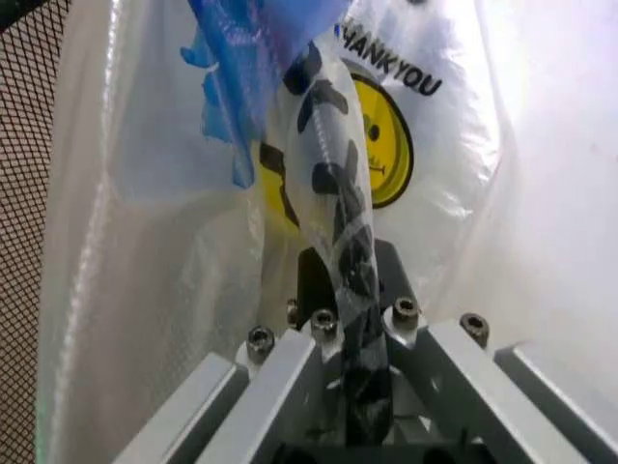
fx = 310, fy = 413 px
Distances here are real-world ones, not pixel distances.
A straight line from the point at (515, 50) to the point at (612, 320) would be 22.1 cm long.
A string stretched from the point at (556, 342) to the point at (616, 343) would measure 4.6 cm.
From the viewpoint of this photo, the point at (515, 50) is 31.6 cm away.
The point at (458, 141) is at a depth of 33.9 cm.
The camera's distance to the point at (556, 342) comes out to 33.4 cm.
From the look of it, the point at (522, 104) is 31.9 cm from the camera.
